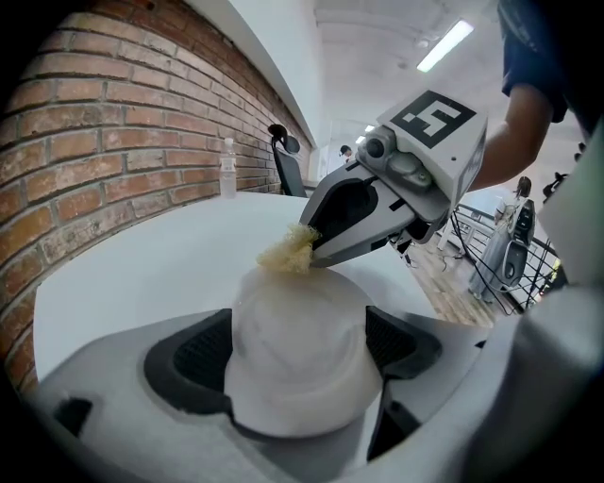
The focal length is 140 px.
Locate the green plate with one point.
I can't see the green plate here.

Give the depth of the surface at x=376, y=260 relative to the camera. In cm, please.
21.6 cm.

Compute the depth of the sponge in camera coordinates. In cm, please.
12.9 cm.

